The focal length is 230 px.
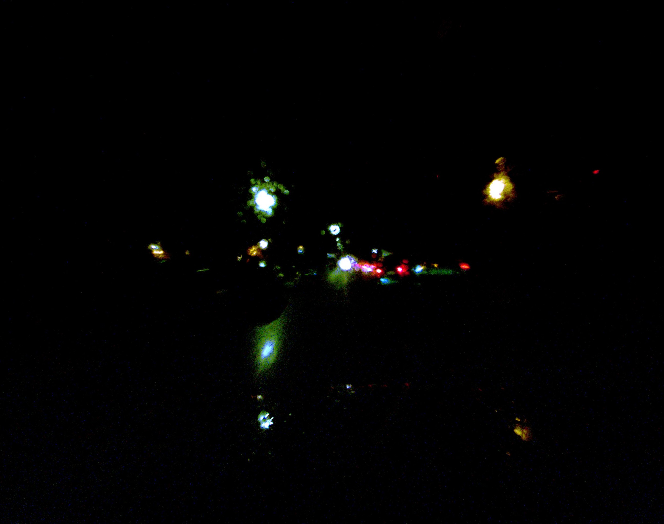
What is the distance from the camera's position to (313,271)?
24388 millimetres

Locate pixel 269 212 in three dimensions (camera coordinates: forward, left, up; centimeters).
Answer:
(5900, 1603, 1326)

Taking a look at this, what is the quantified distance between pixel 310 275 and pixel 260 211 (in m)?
40.3

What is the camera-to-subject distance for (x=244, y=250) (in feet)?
188

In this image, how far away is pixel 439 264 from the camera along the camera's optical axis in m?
23.4

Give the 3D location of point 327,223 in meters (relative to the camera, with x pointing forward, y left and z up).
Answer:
(56.59, 1.44, 10.00)

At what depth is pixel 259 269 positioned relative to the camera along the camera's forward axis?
30.6 feet

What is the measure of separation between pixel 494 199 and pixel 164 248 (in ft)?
227

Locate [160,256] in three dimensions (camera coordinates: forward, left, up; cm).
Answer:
(5896, 4367, 198)

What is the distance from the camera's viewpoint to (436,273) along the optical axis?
875 inches

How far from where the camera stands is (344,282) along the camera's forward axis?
18.6 meters

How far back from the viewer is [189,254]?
58.9 metres

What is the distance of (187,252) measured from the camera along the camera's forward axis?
59012 millimetres

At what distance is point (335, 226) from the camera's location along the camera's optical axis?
5631cm

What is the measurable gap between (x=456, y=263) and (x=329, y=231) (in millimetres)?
36002

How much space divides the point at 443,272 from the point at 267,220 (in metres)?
44.9
